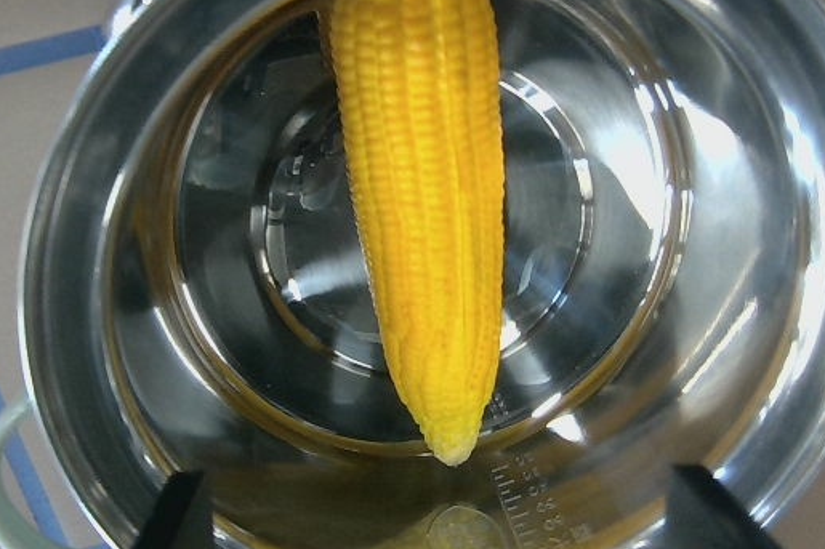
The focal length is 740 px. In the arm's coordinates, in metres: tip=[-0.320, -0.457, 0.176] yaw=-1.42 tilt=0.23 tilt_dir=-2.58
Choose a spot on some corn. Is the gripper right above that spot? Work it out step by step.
Corn: pixel (410, 32)
Going straight down, the gripper lands at: (384, 303)
Error right in the image ~ 0.007 m
Error up in the image ~ 0.089 m
Image right, in the arm's axes = (cos(yaw), sin(yaw)) = (cos(-1.42), sin(-1.42)) = (0.150, -0.989)
Image up, in the arm's axes = (-sin(yaw), cos(yaw)) = (0.989, 0.150)
Move = error right * image right + error up * image up = 0.007 * (0.150, -0.989) + 0.089 * (0.989, 0.150) = (0.089, 0.006) m
Goal = tip + move = (-0.320, -0.457) + (0.089, 0.006) = (-0.231, -0.451) m
Length of the move = sqrt(0.089**2 + 0.006**2) = 0.089 m
Lined up (within 0.02 m)? 0.089 >= 0.02, so no
